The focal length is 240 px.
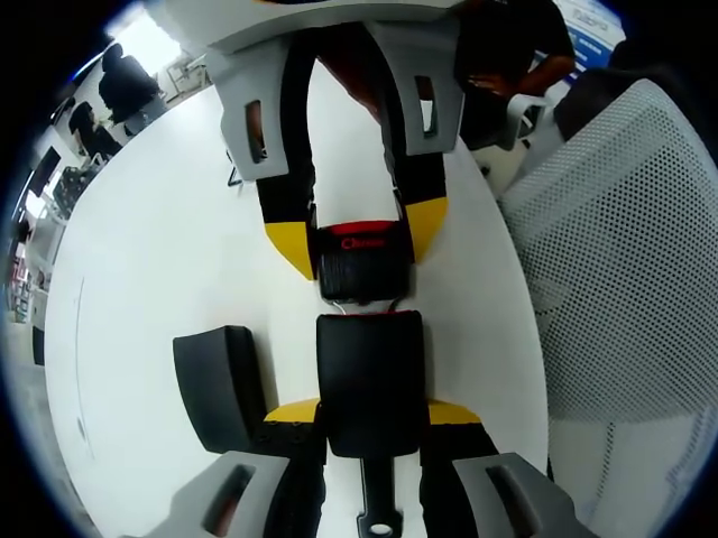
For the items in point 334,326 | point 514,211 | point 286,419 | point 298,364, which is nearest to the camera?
point 286,419

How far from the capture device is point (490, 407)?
11.9 centimetres

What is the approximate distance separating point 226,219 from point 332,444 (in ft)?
0.579

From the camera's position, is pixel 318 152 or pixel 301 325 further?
pixel 318 152

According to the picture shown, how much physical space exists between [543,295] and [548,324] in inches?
0.91

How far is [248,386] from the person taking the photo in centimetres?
10.9

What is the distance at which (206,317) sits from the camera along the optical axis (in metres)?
0.138

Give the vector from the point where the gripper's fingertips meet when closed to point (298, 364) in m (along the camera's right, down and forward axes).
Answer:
(-0.045, -0.012, 0.014)

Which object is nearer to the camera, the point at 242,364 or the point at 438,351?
the point at 242,364

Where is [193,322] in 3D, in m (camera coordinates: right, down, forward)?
(-0.128, 0.027, 0.137)

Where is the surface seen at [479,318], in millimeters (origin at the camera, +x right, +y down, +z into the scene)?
(68, 21, 136)

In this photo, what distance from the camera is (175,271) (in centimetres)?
14.9

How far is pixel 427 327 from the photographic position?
0.442 ft

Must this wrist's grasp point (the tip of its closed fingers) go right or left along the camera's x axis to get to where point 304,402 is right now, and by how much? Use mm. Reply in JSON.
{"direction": "left", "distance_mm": 33}

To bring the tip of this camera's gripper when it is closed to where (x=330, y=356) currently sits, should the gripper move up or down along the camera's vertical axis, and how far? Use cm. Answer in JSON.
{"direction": "up", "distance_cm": 2.6}

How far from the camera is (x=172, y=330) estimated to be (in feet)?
0.443

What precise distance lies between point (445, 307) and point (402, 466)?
4.00 inches

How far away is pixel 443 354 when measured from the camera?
0.130 m

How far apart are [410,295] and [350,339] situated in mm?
53

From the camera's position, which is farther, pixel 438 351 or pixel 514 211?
pixel 514 211

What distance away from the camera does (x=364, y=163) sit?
0.173m

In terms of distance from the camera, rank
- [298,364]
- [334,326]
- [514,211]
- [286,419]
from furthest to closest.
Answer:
[514,211], [298,364], [334,326], [286,419]

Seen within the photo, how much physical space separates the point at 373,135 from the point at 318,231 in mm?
125

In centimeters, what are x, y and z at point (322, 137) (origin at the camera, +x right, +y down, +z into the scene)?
(-4.4, -13.7, 18.6)

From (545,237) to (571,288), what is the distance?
0.141 feet

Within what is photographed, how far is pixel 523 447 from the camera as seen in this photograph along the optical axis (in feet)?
0.353

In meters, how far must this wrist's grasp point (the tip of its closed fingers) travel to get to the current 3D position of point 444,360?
0.045
